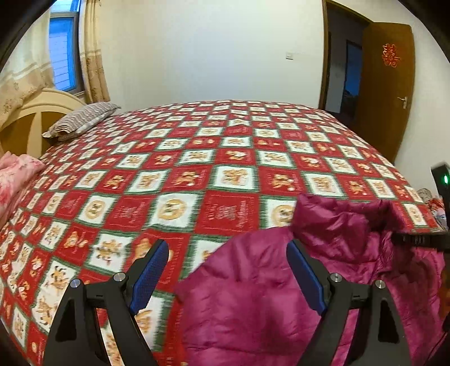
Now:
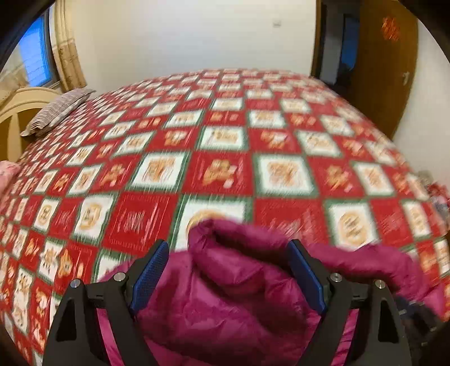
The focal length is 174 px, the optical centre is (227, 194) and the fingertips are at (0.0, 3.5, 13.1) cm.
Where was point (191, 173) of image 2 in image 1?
[263, 181]
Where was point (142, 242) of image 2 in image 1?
[239, 227]
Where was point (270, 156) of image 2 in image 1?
[312, 173]
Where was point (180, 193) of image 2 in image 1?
[259, 193]
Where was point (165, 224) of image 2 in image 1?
[256, 213]
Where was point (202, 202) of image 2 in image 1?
[279, 199]
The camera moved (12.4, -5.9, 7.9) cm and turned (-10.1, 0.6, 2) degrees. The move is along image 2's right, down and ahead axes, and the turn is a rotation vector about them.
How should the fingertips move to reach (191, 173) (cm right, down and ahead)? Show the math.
In image 1: (263, 181)
Lens distortion: small
Without the rotation = (263, 181) rotated by (10.1, -0.6, -2) degrees = (261, 148)
Parallax in x = 261 - 191 = 70 px
Pixels from centre = 261 - 227 = 34 px
Depth = (focal length * move right - pixels from centre * move ahead) / parallax = (174 * 12.4 - 34 * 7.9) / 70 = (2157.6 - 268.6) / 70 = 1889 / 70 = 27.0 cm
Right of the camera = (x - centre x) * depth / focal length = (191 - 227) * 27.0 / 174 = -5.6 cm
Down from the camera = (y - centre y) * depth / focal length = (173 - 194) * 27.0 / 174 = -3.3 cm
Offset = (right, down, depth) - fingertips = (-5.6, -3.3, 27.0) - (0.0, 3.5, 13.1) = (-5.6, -6.8, 13.9) cm
Between the fingers? no
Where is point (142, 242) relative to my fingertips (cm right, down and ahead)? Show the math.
In image 1: (239, 227)
Lens distortion: too large to triangulate
Depth ~ 19.3 cm
Right of the camera ~ -10.5 cm
Down from the camera ~ 6.0 cm
Offset = (right, down, depth) - fingertips = (-10.5, 6.0, 19.3) - (0.0, 3.5, 13.1) = (-10.5, 2.5, 6.2) cm
Between the fingers? no
